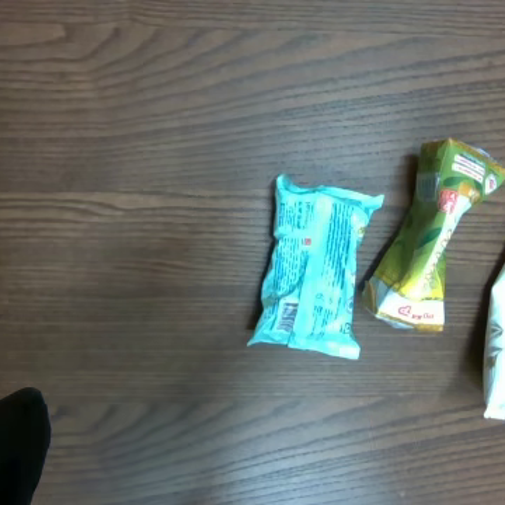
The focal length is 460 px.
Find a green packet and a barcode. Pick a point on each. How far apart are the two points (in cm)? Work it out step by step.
Green packet: at (460, 174), depth: about 29.6 cm
Barcode: at (288, 313), depth: about 33.1 cm
Difference across the image: about 14.6 cm
Depth difference = 33.1 - 29.6 = 3.5 cm
Total distance = sqrt(difference across the image^2 + depth difference^2) = sqrt(14.6^2 + 3.5^2) = 15.0 cm
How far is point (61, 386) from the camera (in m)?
0.348
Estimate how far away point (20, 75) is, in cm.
33.4
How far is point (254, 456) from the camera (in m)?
0.361
